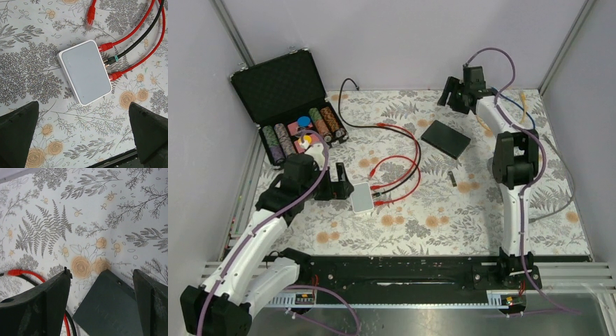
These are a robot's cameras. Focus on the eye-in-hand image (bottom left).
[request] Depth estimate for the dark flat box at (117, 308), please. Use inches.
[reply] 8.1 in
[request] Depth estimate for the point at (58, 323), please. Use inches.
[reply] 4.4 in
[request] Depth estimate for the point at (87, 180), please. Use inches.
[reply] 9.5 in
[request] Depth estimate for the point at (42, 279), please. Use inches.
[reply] 12.1 in
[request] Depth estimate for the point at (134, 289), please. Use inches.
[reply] 5.4 in
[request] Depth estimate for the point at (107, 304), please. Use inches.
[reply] 8.4 in
